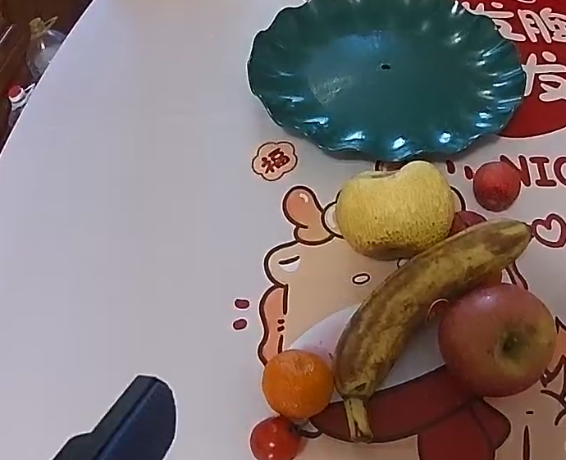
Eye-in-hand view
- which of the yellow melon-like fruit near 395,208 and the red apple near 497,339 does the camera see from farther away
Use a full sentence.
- From the camera's viewpoint, the farther of the yellow melon-like fruit near 395,208 and the red apple near 497,339 is the yellow melon-like fruit.
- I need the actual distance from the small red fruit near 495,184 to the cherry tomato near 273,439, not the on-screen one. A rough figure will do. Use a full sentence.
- The segment joining the small red fruit near 495,184 and the cherry tomato near 273,439 has a length of 22 cm.
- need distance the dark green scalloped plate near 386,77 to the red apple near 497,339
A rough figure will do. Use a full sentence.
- Measured point to point, the dark green scalloped plate near 386,77 and the red apple near 497,339 are 27 cm apart.
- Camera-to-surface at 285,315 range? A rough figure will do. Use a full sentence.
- Measured from the camera, the surface at 285,315 is 32 cm away.
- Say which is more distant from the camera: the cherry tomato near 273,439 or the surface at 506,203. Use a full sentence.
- Of the cherry tomato near 273,439 and the surface at 506,203, the more remote from the camera is the surface at 506,203.
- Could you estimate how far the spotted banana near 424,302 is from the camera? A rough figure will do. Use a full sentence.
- The spotted banana near 424,302 sits 27 cm from the camera.
